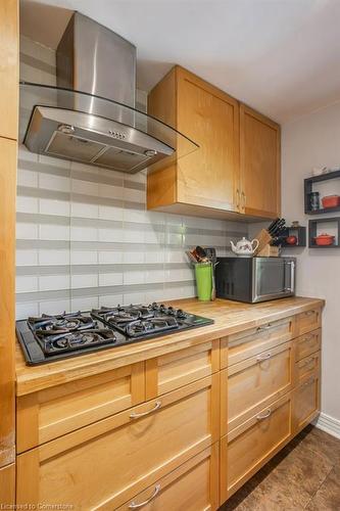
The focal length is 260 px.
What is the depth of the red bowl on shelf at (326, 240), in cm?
173.4
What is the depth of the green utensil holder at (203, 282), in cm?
176.1
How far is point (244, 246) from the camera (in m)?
1.83
